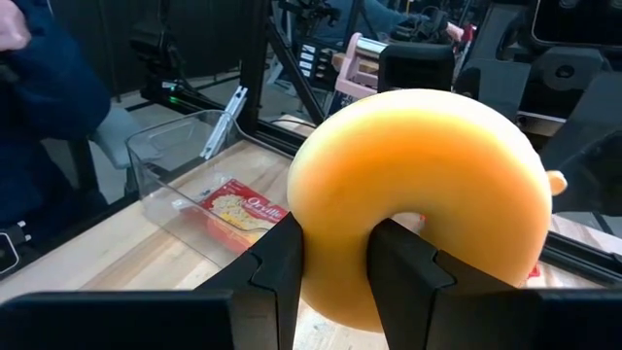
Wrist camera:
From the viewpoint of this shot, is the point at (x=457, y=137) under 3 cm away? No.
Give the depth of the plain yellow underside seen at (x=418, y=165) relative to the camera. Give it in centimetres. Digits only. 8.2
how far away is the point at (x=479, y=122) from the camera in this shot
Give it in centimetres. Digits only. 8.0
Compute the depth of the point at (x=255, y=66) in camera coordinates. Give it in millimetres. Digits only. 584
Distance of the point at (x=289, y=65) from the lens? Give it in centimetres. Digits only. 55.6
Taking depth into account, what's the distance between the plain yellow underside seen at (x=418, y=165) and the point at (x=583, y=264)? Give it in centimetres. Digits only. 59.4
